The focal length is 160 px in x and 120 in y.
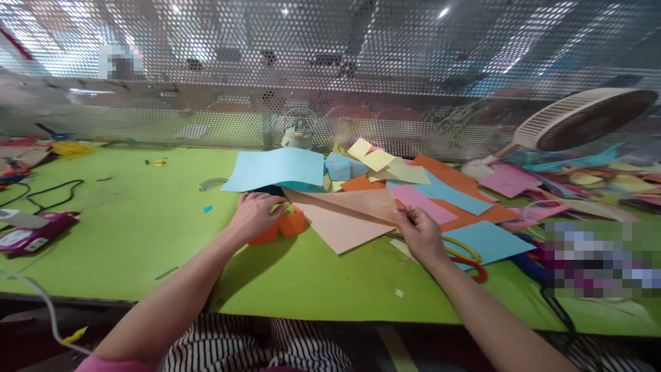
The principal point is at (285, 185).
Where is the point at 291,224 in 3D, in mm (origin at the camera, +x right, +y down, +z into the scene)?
(13, 108, 342)

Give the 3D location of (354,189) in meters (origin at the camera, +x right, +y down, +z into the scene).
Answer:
(0.196, 0.016, 0.467)

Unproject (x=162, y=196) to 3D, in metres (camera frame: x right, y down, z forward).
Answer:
(-0.329, 0.042, 0.435)

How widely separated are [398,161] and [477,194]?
0.817 ft

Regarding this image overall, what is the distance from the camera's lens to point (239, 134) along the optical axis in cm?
81.2

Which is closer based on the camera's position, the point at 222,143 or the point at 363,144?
the point at 363,144

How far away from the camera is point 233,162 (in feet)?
1.897

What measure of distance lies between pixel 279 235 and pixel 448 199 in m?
0.491

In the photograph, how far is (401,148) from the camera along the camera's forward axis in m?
0.754

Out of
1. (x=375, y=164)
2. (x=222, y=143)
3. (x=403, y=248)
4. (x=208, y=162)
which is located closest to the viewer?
(x=403, y=248)

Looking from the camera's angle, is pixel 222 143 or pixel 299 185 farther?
pixel 222 143

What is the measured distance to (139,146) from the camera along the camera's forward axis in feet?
2.164

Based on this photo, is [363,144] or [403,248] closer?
[403,248]

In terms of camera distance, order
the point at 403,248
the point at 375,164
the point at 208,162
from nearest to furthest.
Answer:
the point at 403,248, the point at 375,164, the point at 208,162

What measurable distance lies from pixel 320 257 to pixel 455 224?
1.152 ft

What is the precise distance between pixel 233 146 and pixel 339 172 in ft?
1.527

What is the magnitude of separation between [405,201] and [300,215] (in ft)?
1.006

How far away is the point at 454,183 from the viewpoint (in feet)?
1.665

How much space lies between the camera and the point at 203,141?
71.8cm

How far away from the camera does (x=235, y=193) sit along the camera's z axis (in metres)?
0.451

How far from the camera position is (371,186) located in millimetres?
469

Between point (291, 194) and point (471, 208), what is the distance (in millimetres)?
478

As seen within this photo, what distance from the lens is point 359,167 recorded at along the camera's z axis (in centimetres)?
47.8
